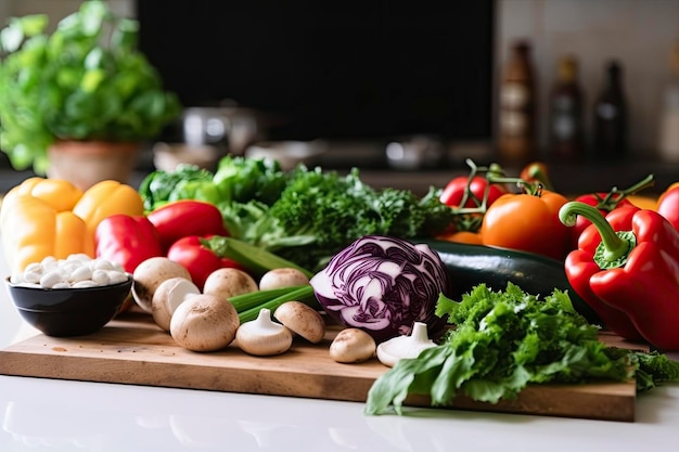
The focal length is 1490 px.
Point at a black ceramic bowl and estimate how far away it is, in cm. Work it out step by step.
Pixel: (68, 307)
Edge pixels: (16, 308), (122, 305)
Size in the image = √((122 − 16)² + (308 − 305)²) = 106 px
Actual size ≈ 9.0 cm
Distance from the camera = focal length × actual size / size in the image = 1490 × 9.0 / 106 = 126.5 cm
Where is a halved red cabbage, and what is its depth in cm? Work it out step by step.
Pixel: (383, 286)
Edge pixels: (311, 285), (449, 287)
Size in the image = √((449 − 311)² + (287 − 285)²) = 138 px
Actual size ≈ 12.0 cm
Distance from the camera = focal length × actual size / size in the image = 1490 × 12.0 / 138 = 129.6 cm
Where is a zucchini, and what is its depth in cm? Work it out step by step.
Pixel: (505, 271)
Edge pixels: (414, 241), (597, 314)
Size in the image = √((597 − 414)² + (314 − 241)²) = 197 px
Actual size ≈ 18.1 cm
Distance from the camera = focal length × actual size / size in the image = 1490 × 18.1 / 197 = 136.9 cm
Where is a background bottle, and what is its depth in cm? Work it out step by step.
Pixel: (517, 108)
Edge pixels: (515, 164), (520, 41)
Size in the image = √((520 − 515)² + (164 − 41)²) = 123 px
Actual size ≈ 24.8 cm
Distance from the camera = focal length × actual size / size in the image = 1490 × 24.8 / 123 = 300.4 cm
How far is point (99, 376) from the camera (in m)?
1.23
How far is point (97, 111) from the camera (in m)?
2.33
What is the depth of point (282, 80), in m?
3.18
